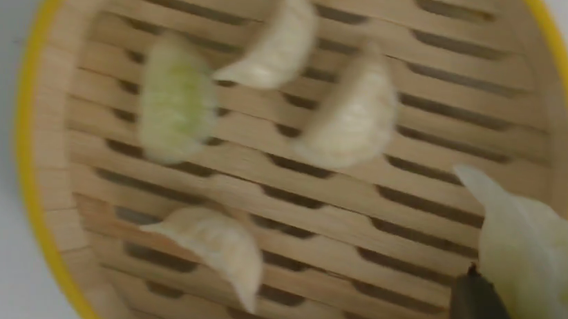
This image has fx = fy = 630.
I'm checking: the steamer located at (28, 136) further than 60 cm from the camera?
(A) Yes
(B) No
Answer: (B) No
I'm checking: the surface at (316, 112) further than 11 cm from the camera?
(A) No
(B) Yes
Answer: (B) Yes
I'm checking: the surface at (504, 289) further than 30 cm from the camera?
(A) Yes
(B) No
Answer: (B) No
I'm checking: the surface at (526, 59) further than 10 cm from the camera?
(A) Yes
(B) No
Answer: (A) Yes
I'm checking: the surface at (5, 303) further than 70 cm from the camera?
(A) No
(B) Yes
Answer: (A) No
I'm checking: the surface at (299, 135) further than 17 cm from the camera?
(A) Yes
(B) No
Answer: (A) Yes
